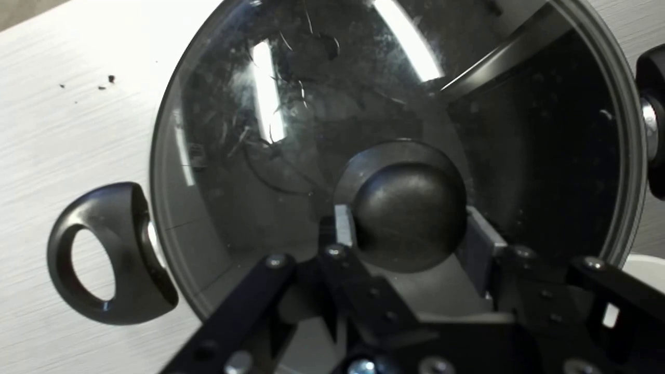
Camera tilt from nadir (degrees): 10
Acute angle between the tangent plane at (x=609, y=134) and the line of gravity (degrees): 71
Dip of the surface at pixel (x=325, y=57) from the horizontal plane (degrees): 6
